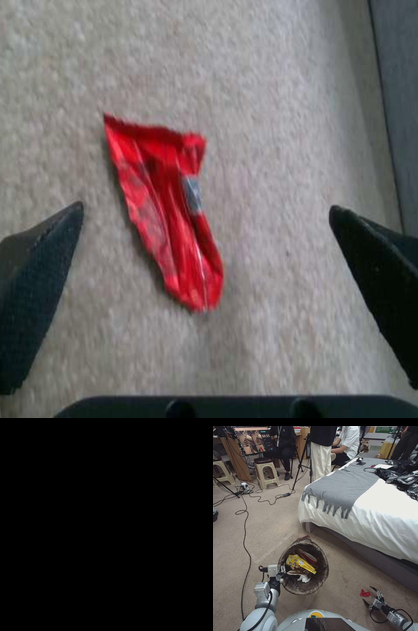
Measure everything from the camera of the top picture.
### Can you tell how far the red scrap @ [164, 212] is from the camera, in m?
That's 0.155 meters.

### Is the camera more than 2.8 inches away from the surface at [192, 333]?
Yes

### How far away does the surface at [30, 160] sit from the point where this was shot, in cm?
Somewhere near 12.6 centimeters.

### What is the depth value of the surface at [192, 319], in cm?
Its depth is about 16.5 centimeters.

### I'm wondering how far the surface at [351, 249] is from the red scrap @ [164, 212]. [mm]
Around 90 millimeters.

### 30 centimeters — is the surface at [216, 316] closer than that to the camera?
Yes

